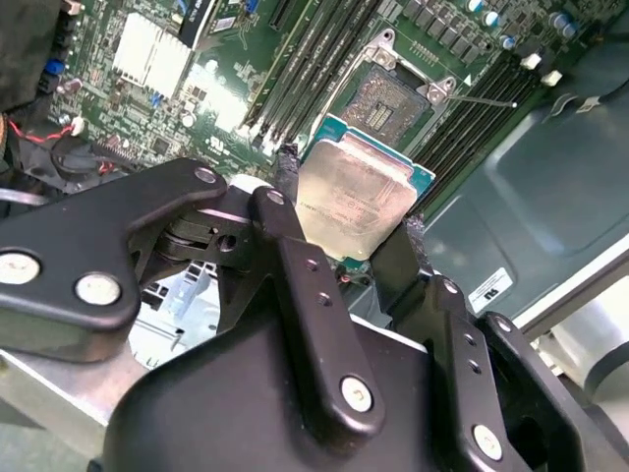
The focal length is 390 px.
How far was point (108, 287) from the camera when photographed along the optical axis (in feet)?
0.20

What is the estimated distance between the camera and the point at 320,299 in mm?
78

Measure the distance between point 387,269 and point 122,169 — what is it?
263 millimetres

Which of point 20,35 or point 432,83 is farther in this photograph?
point 432,83

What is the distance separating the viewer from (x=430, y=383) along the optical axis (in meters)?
0.08

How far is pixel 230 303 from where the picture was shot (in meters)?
0.10

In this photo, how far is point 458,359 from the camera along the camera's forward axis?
0.08 meters

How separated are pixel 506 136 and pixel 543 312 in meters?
0.16

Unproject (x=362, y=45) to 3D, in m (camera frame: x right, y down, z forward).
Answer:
(0.034, -0.128, 0.265)

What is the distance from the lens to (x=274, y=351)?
0.227ft

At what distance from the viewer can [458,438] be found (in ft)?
0.21

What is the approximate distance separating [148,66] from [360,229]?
21.4 cm

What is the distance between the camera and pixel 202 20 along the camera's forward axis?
20.0 centimetres

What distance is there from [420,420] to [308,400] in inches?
0.99

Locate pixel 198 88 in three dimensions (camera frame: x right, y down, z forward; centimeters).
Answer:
(-8.4, -10.7, 28.6)

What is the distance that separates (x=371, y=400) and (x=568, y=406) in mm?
59

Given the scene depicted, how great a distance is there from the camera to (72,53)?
0.28 metres

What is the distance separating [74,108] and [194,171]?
262 mm

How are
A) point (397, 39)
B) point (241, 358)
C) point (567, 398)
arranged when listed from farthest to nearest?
point (397, 39) → point (567, 398) → point (241, 358)

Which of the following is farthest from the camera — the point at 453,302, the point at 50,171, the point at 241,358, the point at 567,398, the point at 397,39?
the point at 50,171

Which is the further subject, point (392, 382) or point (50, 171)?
point (50, 171)

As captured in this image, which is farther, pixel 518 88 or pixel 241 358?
pixel 518 88

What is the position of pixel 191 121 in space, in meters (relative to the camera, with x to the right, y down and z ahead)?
(-0.093, -0.087, 0.299)
